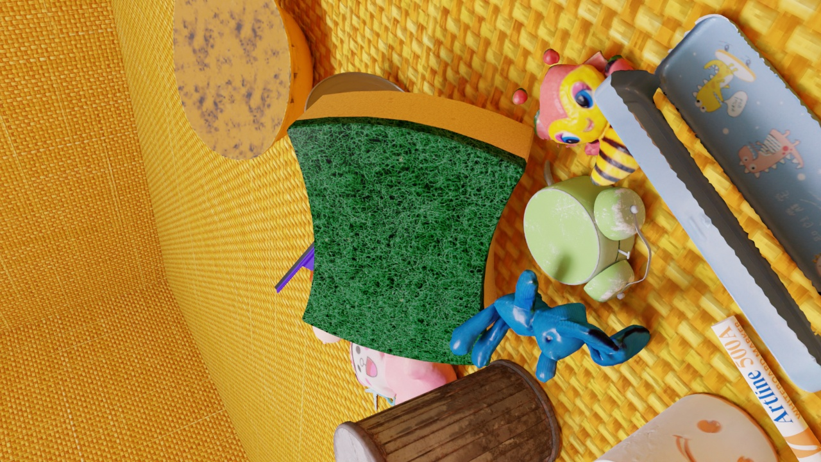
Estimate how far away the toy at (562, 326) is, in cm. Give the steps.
Edge pixels: (450, 346), (650, 335)
Real size ~ 16.1 cm
Size in the image = sqrt((650 - 450)**2 + (346 - 335)**2) = 200 px
Focal length ~ 590 px
Distance from the camera = focal length * real size / size in the image = 590 * 16.1 / 200 = 47.5 cm
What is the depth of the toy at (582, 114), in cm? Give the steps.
Edge pixels: (600, 52), (600, 185)
Real size ~ 9.5 cm
Size in the image = 185 - 52 = 133 px
Distance from the camera = focal length * real size / size in the image = 590 * 9.5 / 133 = 42.1 cm
